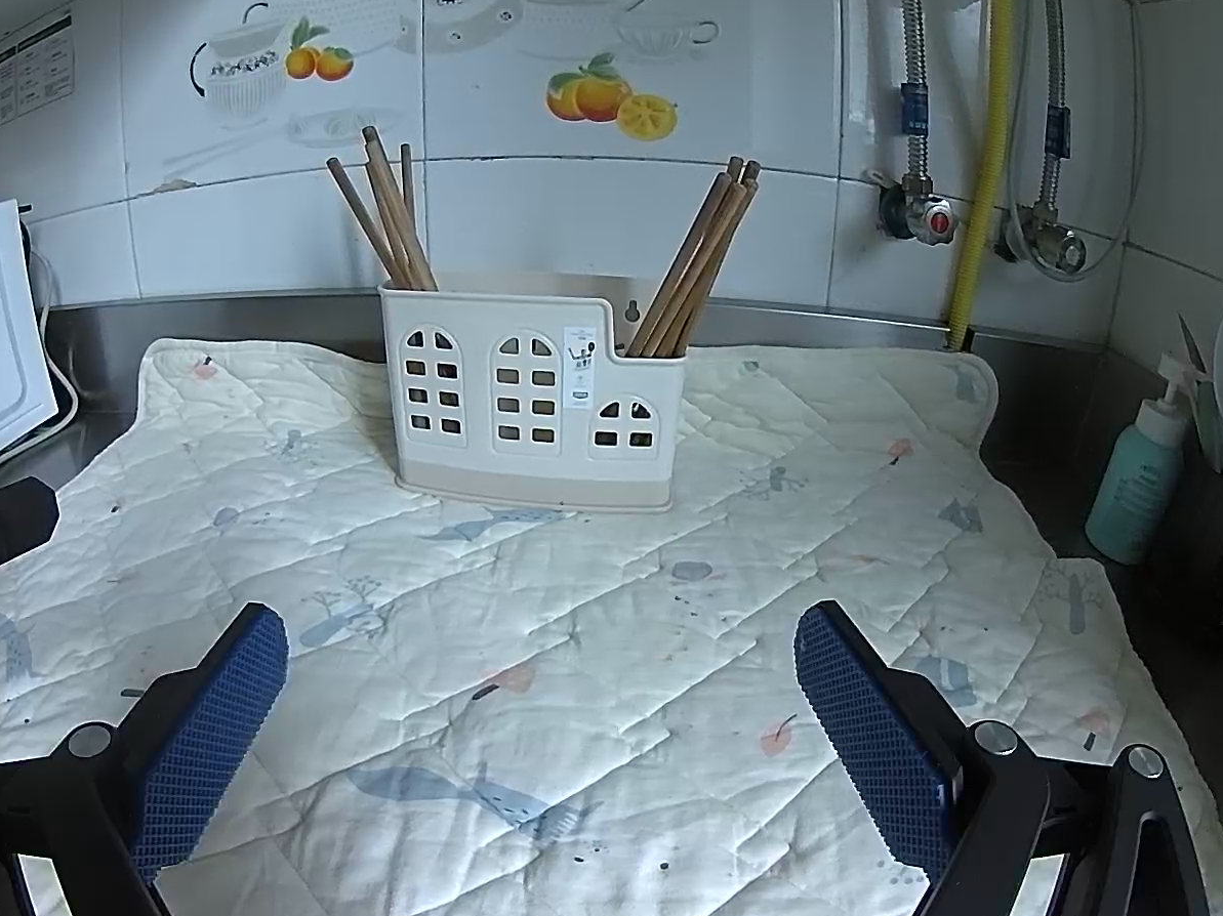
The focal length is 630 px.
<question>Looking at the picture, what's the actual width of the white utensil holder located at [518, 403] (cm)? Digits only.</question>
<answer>18.7</answer>
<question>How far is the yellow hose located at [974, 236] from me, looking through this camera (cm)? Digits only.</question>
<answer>40.8</answer>
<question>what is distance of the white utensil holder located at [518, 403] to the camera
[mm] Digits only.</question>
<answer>392</answer>
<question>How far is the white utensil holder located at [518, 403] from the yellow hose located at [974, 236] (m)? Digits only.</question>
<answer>0.396</answer>
